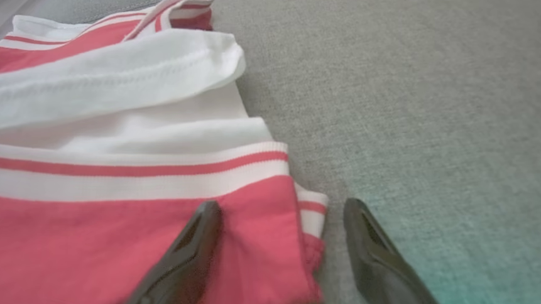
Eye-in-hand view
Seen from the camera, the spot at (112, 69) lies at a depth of 0.131 meters.
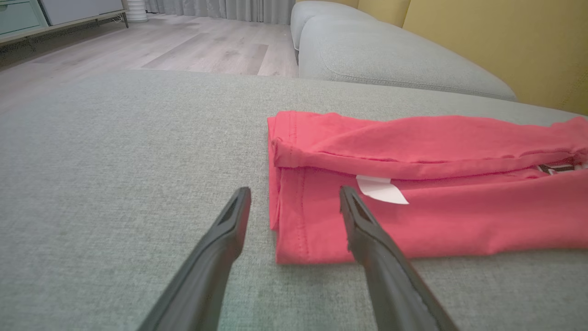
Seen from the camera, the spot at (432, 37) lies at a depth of 1.046 meters.
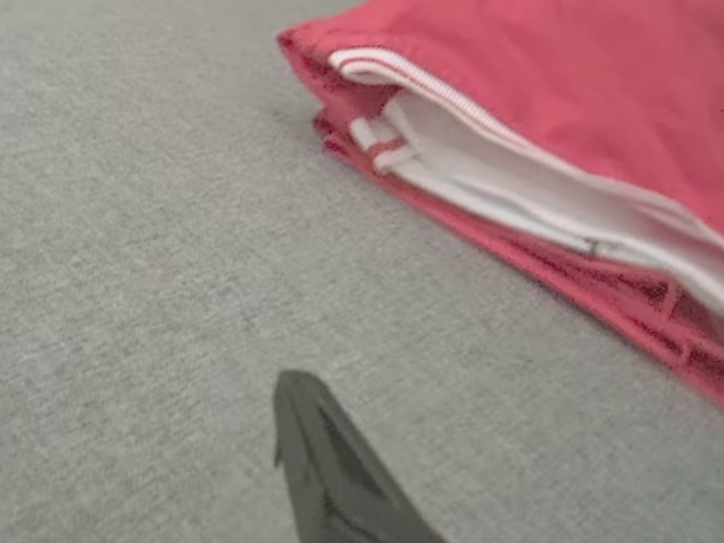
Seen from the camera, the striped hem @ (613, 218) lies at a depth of 0.236 meters.
